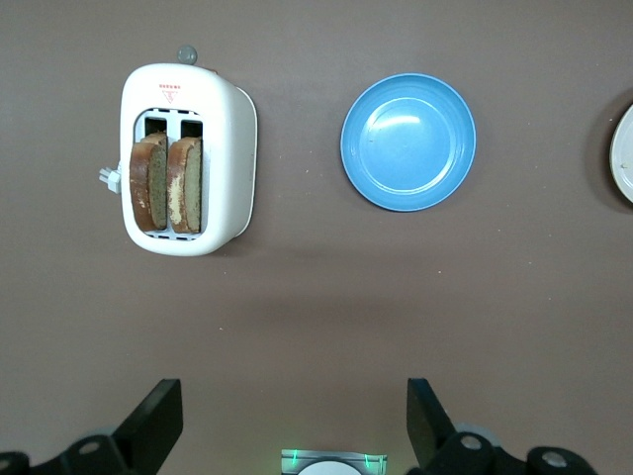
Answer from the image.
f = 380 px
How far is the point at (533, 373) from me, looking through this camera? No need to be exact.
About 66 centimeters.
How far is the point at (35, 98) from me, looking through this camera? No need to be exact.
About 58 centimeters.
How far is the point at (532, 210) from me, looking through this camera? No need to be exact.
About 60 centimeters.
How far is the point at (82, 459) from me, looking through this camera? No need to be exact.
About 10 centimeters.
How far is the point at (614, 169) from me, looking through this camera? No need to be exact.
About 58 centimeters.
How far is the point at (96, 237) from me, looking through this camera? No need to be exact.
About 63 centimeters.
